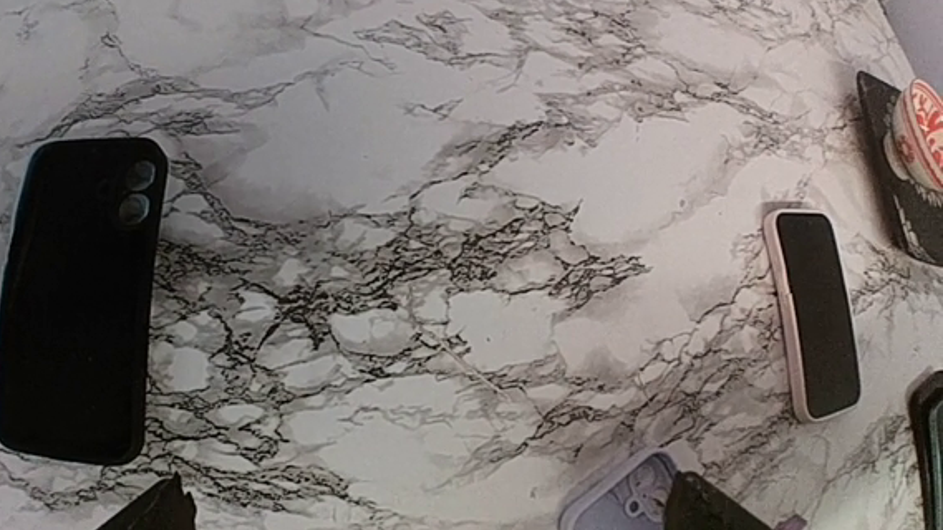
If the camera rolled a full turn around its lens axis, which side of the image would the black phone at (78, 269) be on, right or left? Left
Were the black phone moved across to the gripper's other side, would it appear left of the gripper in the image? No
